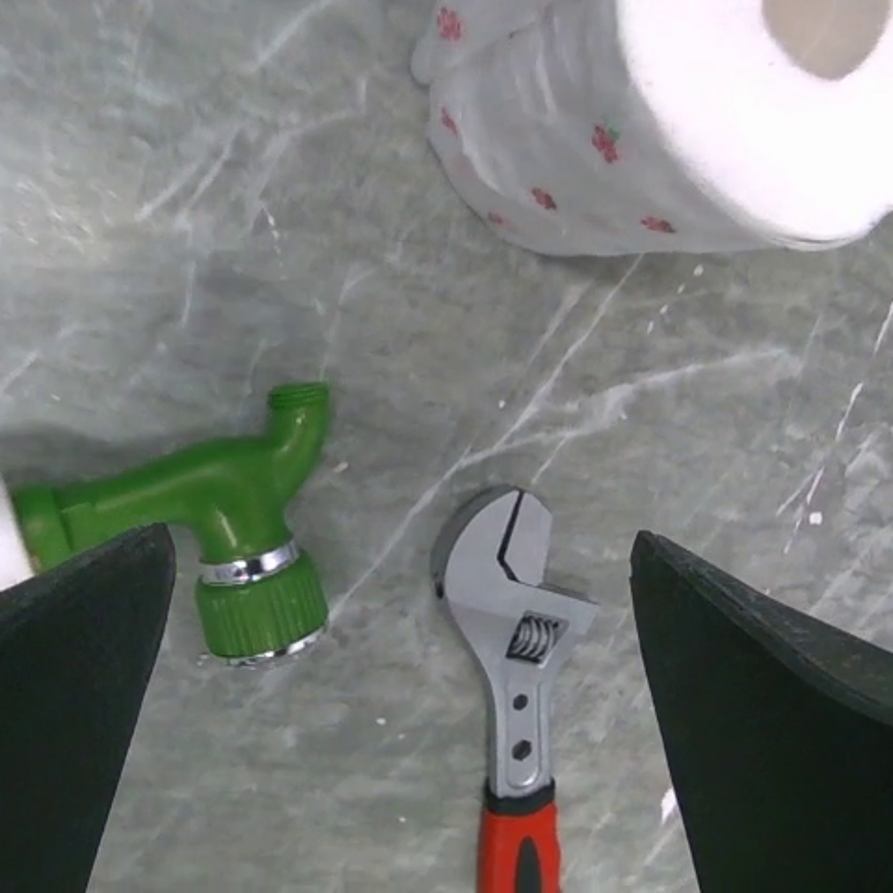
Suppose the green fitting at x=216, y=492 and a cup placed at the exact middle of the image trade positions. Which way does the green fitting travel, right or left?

right

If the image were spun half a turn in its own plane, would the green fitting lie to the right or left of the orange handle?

right

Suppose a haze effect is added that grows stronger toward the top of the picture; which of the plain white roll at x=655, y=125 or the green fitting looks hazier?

the plain white roll

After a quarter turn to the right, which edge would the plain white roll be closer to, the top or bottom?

bottom

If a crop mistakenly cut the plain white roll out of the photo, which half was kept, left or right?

left

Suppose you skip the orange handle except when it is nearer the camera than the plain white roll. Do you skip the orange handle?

yes

